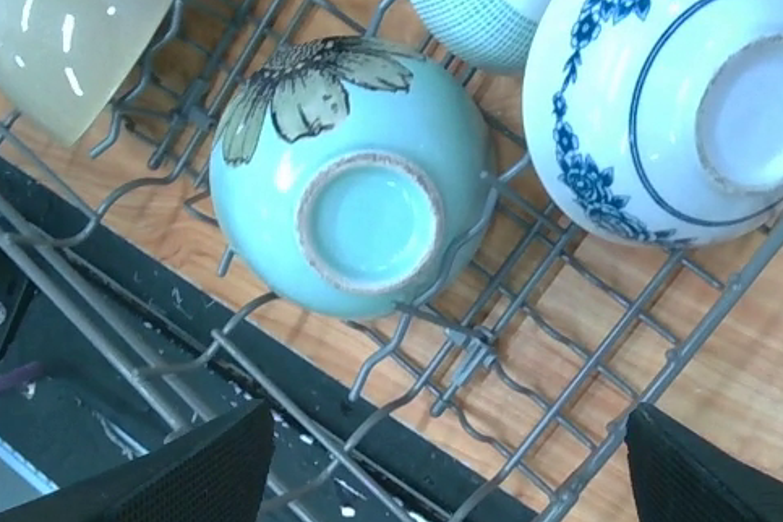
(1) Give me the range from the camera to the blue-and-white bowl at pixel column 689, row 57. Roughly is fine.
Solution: 0.20 meters
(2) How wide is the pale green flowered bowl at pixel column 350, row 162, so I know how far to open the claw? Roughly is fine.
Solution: 0.11 meters
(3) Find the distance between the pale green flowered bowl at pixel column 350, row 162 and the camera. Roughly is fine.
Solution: 0.23 meters
